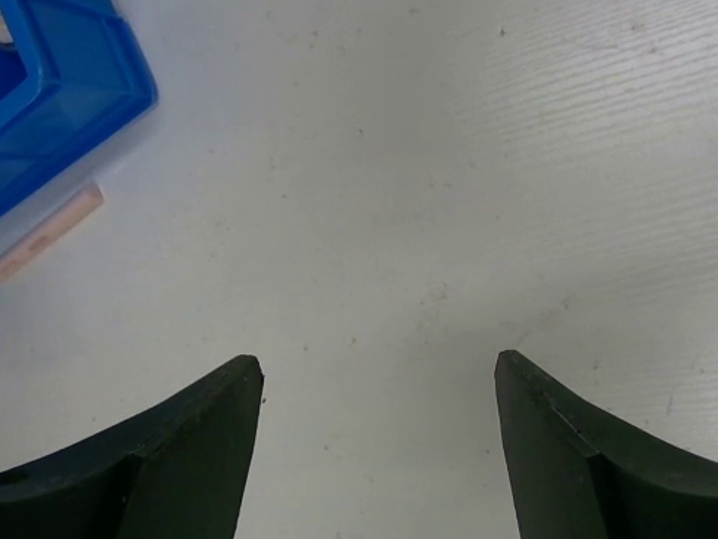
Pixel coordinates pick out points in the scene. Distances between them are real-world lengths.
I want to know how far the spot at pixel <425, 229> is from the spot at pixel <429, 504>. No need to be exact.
I get 16 centimeters.
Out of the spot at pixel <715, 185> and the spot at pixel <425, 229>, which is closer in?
The spot at pixel <715, 185>.
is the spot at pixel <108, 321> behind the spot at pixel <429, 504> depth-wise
yes
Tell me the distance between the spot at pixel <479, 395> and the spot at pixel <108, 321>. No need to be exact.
That's roughly 26 centimeters.
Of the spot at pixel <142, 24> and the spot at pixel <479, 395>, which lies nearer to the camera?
That's the spot at pixel <479, 395>.
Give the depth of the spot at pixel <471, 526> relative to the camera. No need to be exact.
It's roughly 32 centimeters from the lens.
